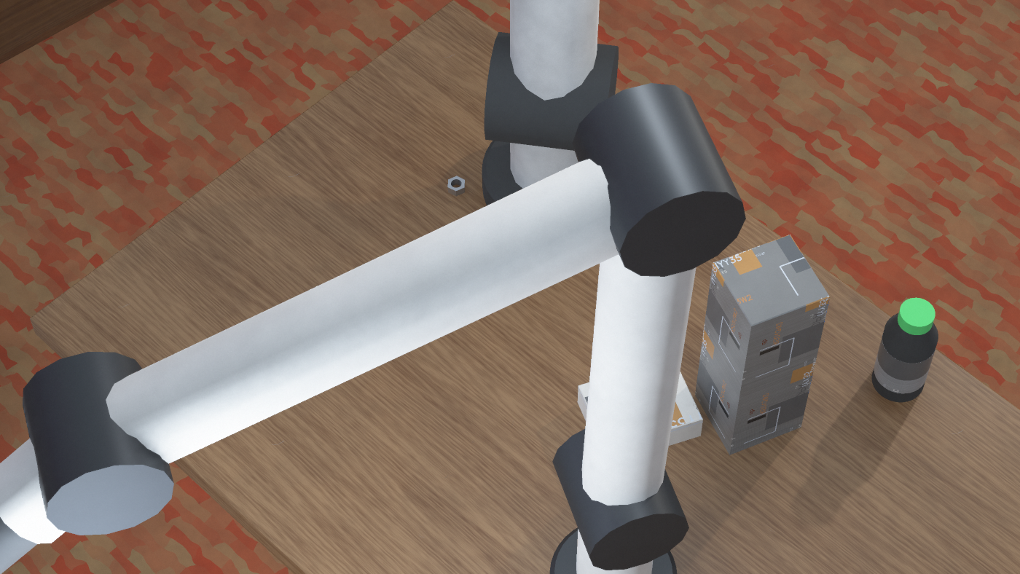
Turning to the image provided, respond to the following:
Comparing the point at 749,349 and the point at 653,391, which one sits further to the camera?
the point at 749,349

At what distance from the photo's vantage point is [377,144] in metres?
1.945

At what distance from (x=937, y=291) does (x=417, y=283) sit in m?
1.655

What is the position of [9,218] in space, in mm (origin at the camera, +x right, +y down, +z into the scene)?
(-708, -97, 2811)

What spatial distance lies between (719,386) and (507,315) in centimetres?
22.9

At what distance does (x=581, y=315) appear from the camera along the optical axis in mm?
1829

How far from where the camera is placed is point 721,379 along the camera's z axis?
1.691 m

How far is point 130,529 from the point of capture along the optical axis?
8.291 ft

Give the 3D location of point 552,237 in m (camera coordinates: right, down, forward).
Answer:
(0.026, -0.030, 1.193)

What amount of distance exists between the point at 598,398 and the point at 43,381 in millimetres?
380

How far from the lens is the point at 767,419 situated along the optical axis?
1718 mm

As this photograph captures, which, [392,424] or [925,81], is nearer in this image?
[392,424]

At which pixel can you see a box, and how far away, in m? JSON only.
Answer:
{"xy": [760, 343], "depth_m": 1.604}

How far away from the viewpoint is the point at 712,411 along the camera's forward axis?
1744 millimetres

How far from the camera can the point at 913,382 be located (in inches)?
68.79

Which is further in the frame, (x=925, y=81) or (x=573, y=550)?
(x=925, y=81)

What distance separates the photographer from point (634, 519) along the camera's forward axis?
1474mm

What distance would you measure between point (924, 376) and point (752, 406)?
0.173 meters
